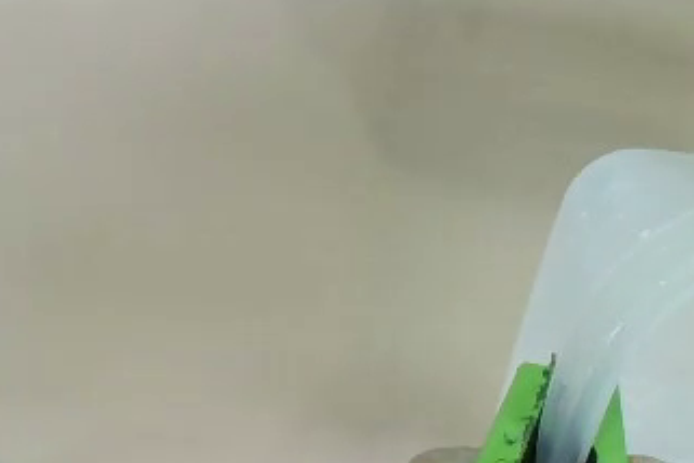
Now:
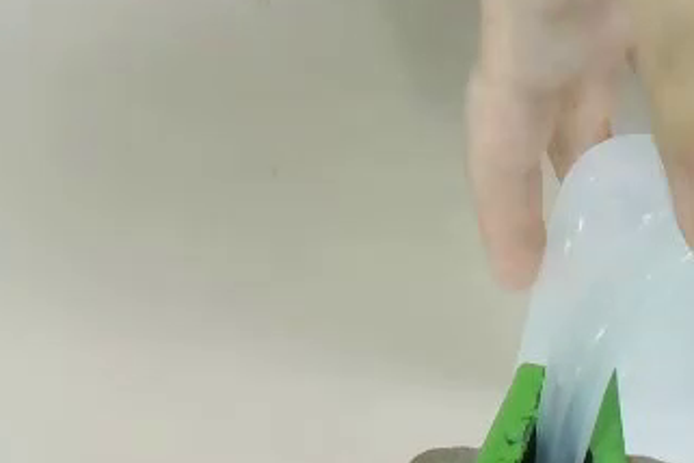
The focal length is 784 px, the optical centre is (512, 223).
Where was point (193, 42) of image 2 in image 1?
out of view
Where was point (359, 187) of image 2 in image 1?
out of view
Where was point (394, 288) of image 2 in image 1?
[402, 9]
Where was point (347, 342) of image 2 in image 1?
[339, 80]
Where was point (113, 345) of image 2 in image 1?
[58, 90]
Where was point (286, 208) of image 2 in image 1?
out of view
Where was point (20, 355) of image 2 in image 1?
out of view
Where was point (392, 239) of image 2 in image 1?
out of view
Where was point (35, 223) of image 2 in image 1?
out of view
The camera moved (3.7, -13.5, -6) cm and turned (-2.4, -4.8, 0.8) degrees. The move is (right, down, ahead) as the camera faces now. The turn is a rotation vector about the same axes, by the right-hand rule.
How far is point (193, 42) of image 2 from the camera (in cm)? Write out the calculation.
Same point in image 1: out of view, so can't triangulate
Depth by eye ~ 32.0 cm
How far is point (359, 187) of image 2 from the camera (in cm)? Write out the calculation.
Same point in image 1: out of view, so can't triangulate
Depth by eye ~ 35.6 cm
